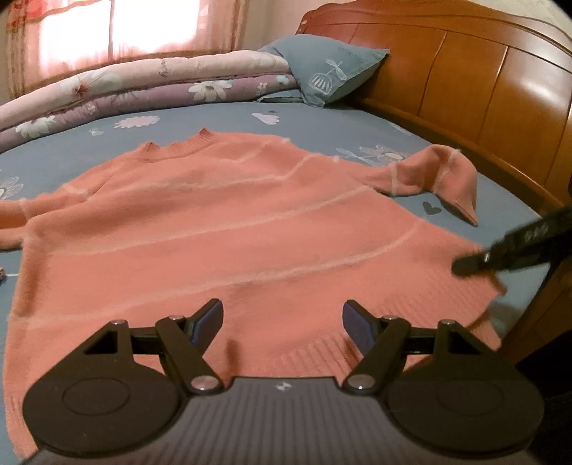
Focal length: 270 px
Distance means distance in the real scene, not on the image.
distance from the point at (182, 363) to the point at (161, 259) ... 194 mm.
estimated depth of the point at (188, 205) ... 312 mm.
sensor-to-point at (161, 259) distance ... 238 mm.
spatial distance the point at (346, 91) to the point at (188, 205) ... 907 mm.
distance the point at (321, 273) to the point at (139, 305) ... 165 mm.
